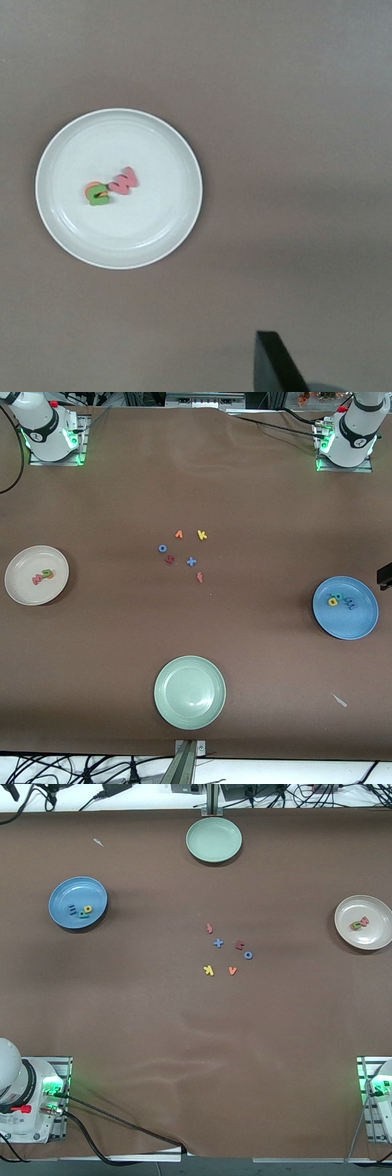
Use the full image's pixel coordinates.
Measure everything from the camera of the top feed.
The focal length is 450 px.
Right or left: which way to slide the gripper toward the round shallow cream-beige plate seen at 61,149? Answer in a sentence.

To grasp the round shallow cream-beige plate seen at 61,149, the jaws have to slide left.

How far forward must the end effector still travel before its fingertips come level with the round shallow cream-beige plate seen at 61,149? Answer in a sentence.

The along-axis distance from the fingertips to the round shallow cream-beige plate seen at 61,149 works out to 14.6 inches.

